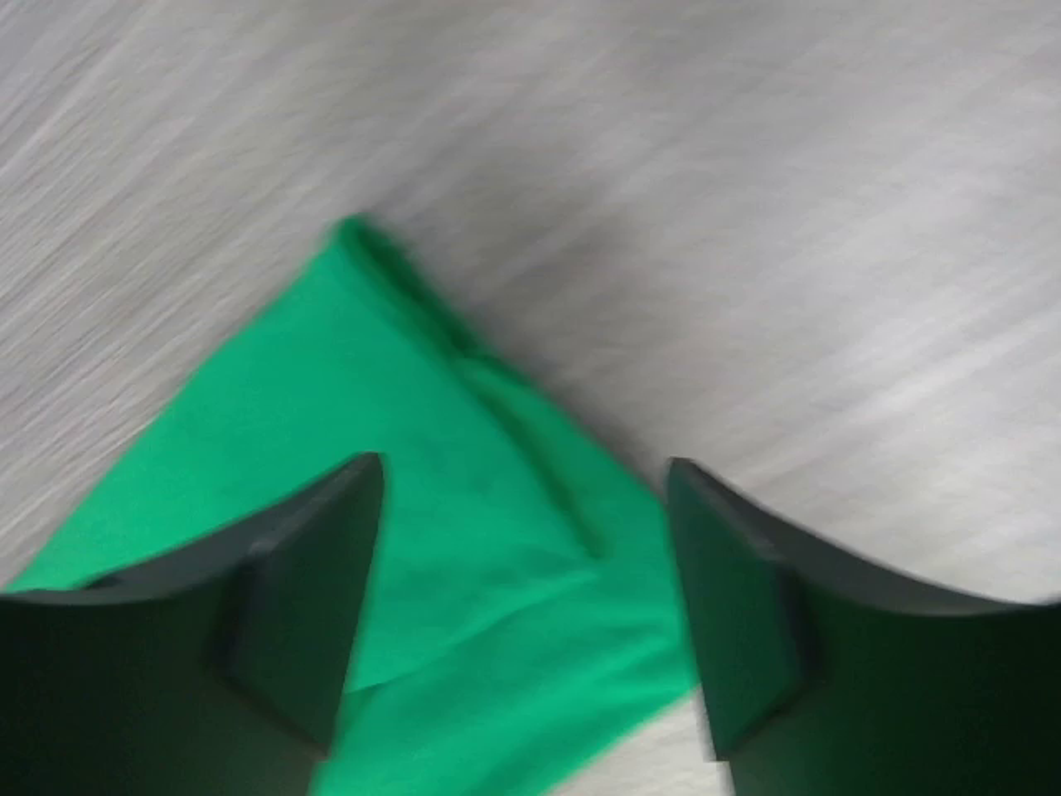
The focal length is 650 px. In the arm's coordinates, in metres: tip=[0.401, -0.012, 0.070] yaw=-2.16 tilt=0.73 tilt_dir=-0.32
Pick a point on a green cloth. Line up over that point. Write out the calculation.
Green cloth: at (448, 531)
Where the gripper would land: (561, 428)
Error right in the image ≈ -0.037 m
Error up in the image ≈ -0.038 m
Image right, in the arm's axes = (cos(yaw), sin(yaw)) = (cos(-2.16), sin(-2.16)) = (-0.556, -0.831)
Image up, in the arm's axes = (-sin(yaw), cos(yaw)) = (0.831, -0.556)
Move = error right × image right + error up × image up = -0.037 × (-0.556, -0.831) + (-0.038) × (0.831, -0.556) = (-0.011, 0.052) m
New position = tip + move = (0.401, -0.012) + (-0.011, 0.052) = (0.390, 0.040) m
Distance to move = √((-0.011)² + 0.052²) = 0.053 m
Lined up already (within 0.02 m)? 0.053 ≥ 0.02, so no
